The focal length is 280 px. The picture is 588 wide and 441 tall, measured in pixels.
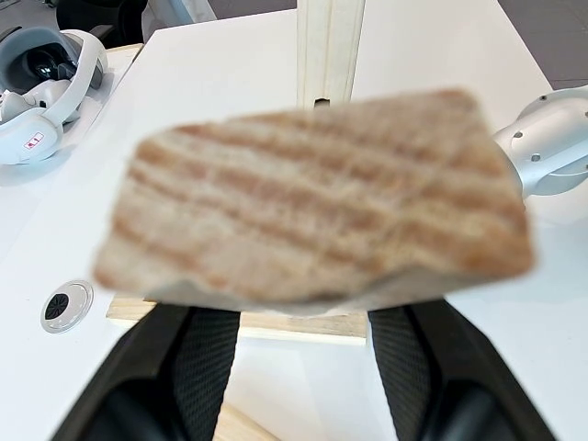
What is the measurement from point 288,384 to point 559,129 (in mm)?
260

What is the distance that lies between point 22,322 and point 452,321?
0.415 meters

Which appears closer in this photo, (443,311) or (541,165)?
(443,311)

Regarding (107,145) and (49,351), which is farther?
(107,145)

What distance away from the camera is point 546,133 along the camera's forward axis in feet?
0.584

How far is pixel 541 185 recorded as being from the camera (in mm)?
192

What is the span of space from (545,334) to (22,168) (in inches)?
27.76

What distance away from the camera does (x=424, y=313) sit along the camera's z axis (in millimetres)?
62

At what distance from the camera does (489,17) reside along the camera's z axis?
1.499ft

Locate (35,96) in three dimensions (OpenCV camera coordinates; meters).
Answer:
(-0.472, -0.258, 0.490)

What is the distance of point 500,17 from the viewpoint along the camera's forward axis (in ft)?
1.486

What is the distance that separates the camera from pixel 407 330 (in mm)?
62

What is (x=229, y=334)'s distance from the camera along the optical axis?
79mm

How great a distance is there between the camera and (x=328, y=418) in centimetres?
21.2

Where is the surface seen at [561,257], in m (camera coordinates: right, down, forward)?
(0.233, 0.015, 0.248)

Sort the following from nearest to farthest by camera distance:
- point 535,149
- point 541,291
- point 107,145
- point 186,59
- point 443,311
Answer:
point 443,311 → point 535,149 → point 541,291 → point 107,145 → point 186,59

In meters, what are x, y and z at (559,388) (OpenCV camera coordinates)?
(0.191, 0.108, 0.201)

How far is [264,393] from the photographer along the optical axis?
224mm

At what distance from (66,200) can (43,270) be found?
108 millimetres

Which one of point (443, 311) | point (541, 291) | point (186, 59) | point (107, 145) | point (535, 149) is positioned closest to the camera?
point (443, 311)

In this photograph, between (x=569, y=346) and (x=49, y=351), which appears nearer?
(x=569, y=346)

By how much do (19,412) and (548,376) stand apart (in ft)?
1.478

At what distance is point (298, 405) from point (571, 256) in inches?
10.64
